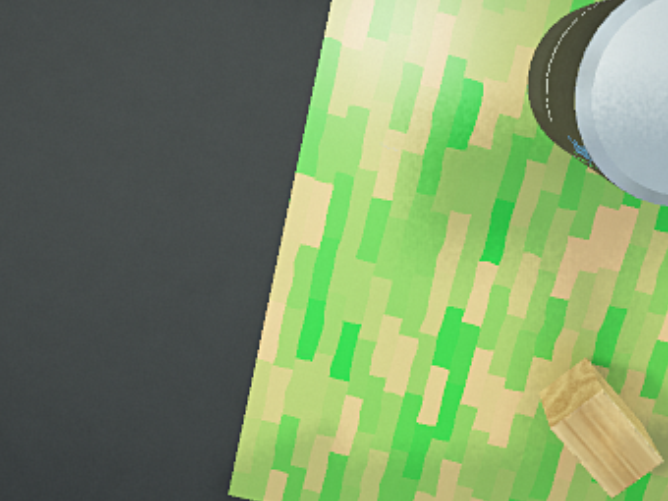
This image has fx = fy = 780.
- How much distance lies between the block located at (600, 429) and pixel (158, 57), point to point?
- 251 mm.
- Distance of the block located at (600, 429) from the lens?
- 326 mm.
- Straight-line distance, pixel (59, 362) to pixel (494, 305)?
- 210 mm.
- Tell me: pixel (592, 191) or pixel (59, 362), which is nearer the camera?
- Pixel (592, 191).
